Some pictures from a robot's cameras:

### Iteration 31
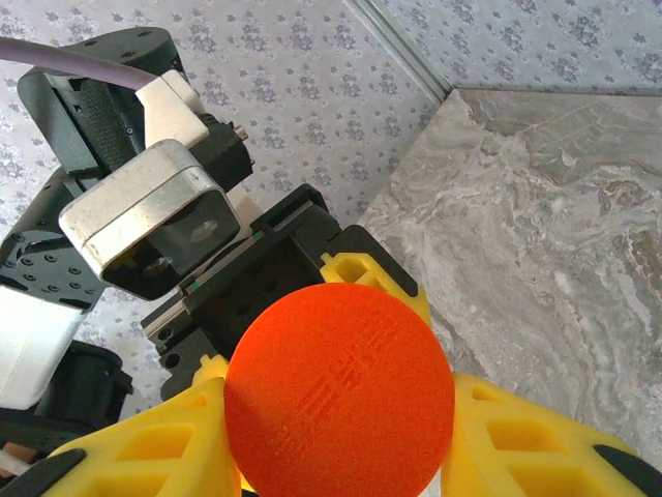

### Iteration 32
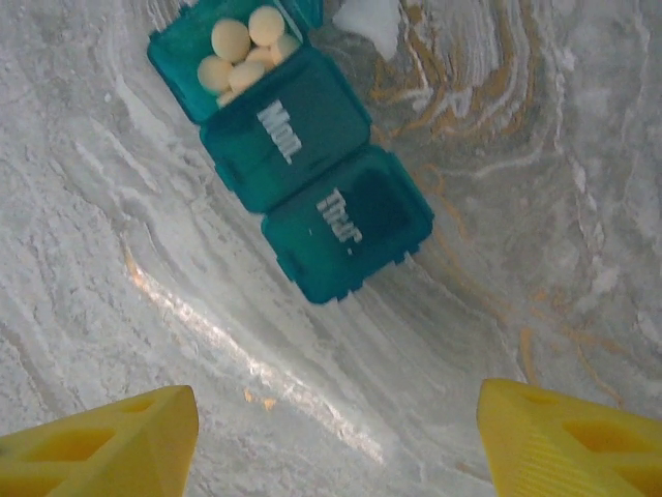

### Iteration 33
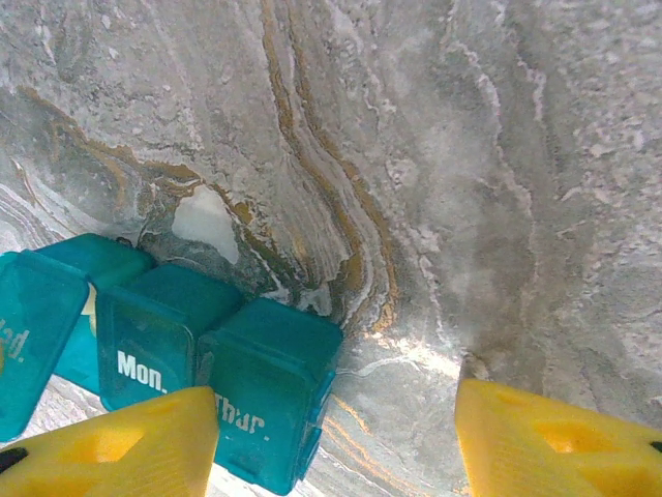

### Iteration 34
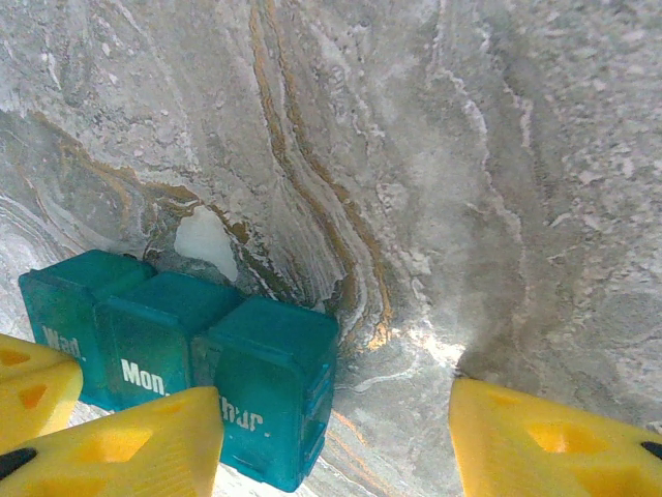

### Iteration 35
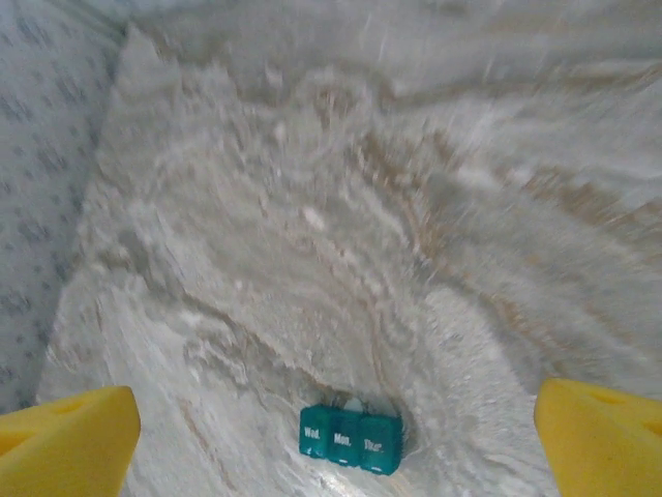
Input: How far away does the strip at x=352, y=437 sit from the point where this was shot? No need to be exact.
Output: 32 cm.
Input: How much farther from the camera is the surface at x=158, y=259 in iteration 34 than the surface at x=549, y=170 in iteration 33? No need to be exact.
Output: 4 cm.
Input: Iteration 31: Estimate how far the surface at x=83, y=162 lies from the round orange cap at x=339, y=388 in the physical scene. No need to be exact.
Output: 19 cm.
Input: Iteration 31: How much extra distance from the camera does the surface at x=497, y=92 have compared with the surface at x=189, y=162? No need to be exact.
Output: 59 cm.
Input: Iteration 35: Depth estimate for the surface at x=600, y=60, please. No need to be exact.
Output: 29 cm.
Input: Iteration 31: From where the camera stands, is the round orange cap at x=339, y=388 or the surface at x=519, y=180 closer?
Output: The round orange cap at x=339, y=388.
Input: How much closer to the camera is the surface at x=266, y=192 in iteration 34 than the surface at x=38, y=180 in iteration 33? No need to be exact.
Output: 3 cm.
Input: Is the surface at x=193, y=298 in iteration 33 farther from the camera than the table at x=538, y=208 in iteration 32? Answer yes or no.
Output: No.
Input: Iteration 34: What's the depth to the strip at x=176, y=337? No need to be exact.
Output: 9 cm.
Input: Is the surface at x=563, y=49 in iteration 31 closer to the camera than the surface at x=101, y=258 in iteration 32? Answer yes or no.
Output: No.
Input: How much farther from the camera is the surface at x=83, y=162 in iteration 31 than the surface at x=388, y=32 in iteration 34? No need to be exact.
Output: 12 cm.
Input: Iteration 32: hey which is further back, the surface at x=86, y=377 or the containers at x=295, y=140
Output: The surface at x=86, y=377.
